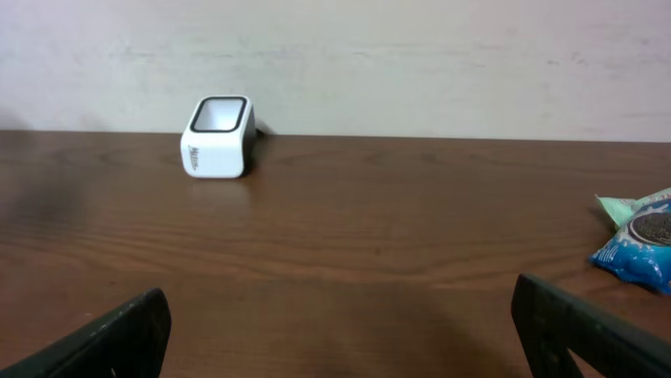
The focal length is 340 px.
> By how much, and which way, is the pale green packet off to the side of the gripper?
31.8 centimetres right
> Q: lateral offset of the blue Oreo pack from the end effector's fingertips.
27.7 centimetres right
> Teleop check — nudging the hand 43 centimetres forward, would it still be short of the pale green packet?
No
> How far should the end effector advance along its axis to be level with the blue Oreo pack?
18.6 centimetres
